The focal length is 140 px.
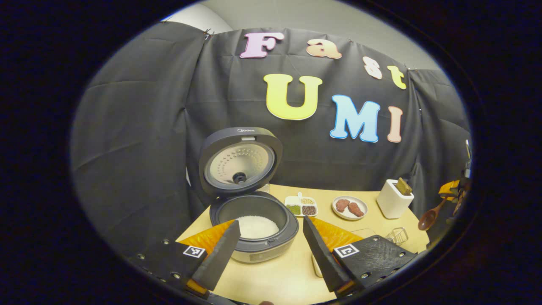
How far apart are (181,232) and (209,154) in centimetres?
90.1

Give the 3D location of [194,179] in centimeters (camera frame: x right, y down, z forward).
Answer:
(-59.2, 20.2, 89.9)

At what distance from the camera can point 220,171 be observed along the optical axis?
1.196 feet

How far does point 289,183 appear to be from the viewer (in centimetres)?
91.2

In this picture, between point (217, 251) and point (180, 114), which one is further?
point (180, 114)

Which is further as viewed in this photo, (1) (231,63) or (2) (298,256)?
(1) (231,63)

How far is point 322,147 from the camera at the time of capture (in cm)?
81.2

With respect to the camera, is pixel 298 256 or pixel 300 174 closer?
pixel 298 256

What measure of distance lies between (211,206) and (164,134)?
0.61m

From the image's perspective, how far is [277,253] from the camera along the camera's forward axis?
0.28 meters

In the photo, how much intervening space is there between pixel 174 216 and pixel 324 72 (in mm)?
1457

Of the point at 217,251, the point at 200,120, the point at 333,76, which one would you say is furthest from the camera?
the point at 200,120

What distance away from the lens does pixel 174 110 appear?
65.5 centimetres

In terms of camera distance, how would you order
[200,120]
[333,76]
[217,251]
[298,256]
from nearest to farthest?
1. [217,251]
2. [298,256]
3. [333,76]
4. [200,120]

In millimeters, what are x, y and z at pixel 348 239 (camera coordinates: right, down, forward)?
(63, 78, 77)

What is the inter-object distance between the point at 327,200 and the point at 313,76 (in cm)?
86.2

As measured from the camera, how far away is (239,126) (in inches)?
32.11

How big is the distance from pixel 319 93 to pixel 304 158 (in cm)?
47.4

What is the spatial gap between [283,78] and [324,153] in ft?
1.95

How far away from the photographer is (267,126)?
0.80 metres

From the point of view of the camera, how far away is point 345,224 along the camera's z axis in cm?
49.3

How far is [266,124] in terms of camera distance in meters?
0.80

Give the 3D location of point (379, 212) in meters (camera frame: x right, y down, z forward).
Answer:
(0.633, 0.378, 0.539)
